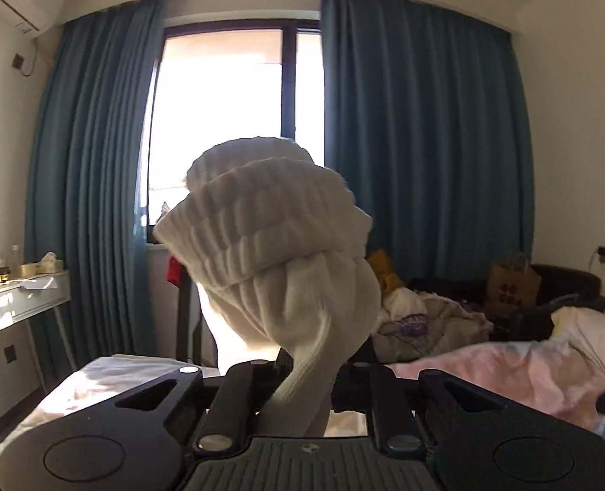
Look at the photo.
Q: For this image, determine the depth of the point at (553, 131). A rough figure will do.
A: About 1.44 metres.
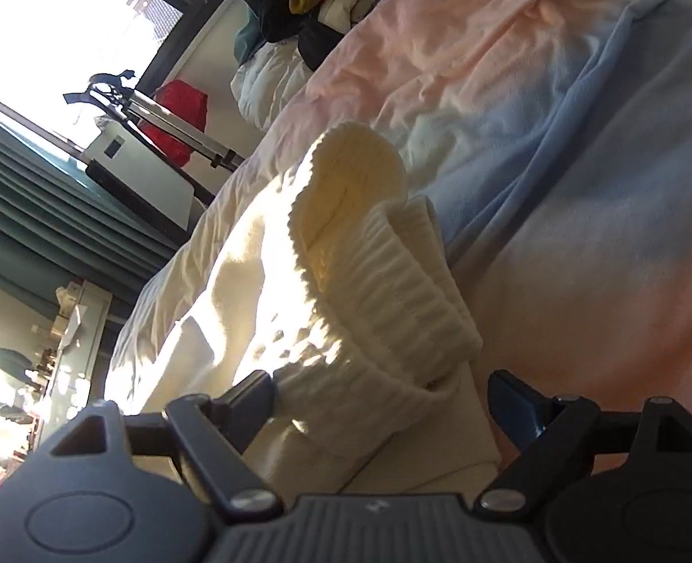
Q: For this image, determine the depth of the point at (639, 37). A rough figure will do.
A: About 0.20 metres.
